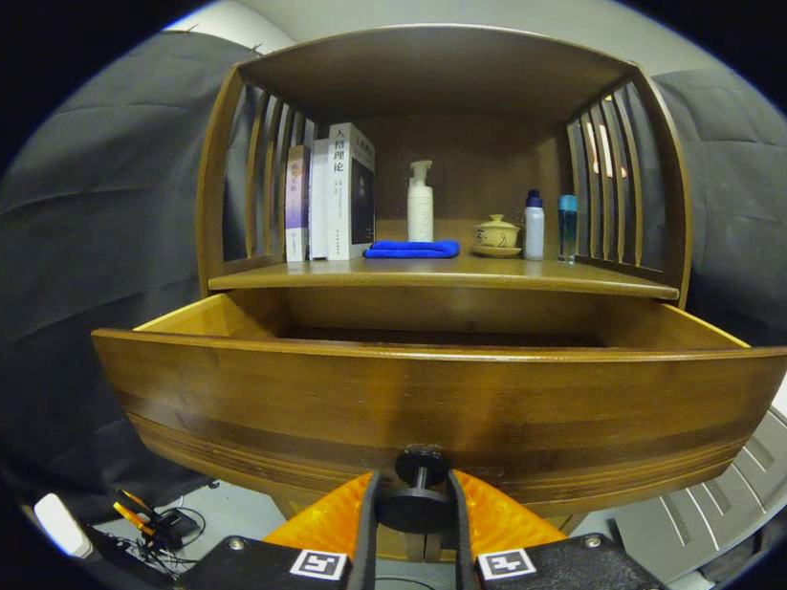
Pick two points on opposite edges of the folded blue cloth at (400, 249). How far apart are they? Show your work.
Real size ≈ 14.3 cm
Edges: (367, 249), (459, 249)
Size in the image = 459 − 367 = 92 px
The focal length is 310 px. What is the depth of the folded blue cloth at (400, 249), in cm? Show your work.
Distance from the camera = focal length × real size ÷ size in the image = 310 × 14.3 ÷ 92 = 48.2 cm
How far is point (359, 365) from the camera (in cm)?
12.7
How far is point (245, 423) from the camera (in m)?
0.147
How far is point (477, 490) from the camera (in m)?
0.115
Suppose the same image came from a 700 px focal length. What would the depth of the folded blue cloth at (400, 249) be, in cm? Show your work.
Distance from the camera = focal length × real size ÷ size in the image = 700 × 14.3 ÷ 92 = 108.8 cm
